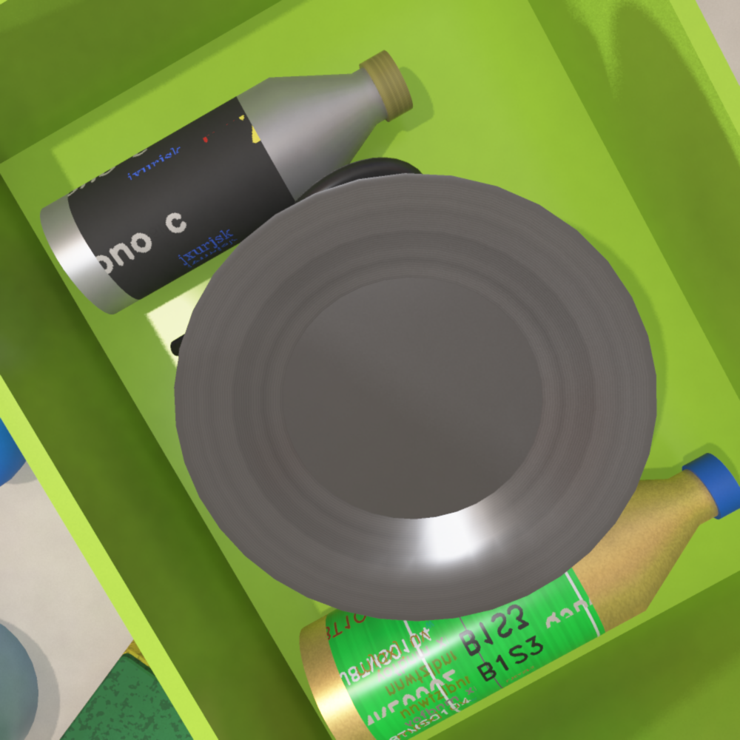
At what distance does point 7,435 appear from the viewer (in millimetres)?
353

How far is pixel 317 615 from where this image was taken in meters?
0.406

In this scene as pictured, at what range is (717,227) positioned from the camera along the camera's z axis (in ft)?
1.064

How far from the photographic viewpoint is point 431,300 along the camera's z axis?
0.299 metres

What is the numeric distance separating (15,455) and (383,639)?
0.648 ft

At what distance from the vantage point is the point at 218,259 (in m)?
0.393

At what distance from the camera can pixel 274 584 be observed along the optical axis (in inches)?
15.94

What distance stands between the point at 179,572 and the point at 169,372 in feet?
0.362

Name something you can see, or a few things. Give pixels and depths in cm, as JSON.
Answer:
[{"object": "bottle", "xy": [216, 180], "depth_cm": 33.2}]

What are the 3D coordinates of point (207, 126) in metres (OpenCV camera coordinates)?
(-0.073, -0.110, 0.336)

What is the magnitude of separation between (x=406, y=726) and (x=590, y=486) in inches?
5.59

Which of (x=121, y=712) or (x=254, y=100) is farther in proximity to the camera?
(x=121, y=712)

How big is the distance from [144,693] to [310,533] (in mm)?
142

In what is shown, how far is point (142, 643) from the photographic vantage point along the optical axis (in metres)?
0.287

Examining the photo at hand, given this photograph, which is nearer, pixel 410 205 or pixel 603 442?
pixel 410 205

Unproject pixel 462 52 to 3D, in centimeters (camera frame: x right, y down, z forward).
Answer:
(4.8, -16.5, 38.6)

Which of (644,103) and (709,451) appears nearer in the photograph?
(644,103)

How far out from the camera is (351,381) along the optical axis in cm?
31.2
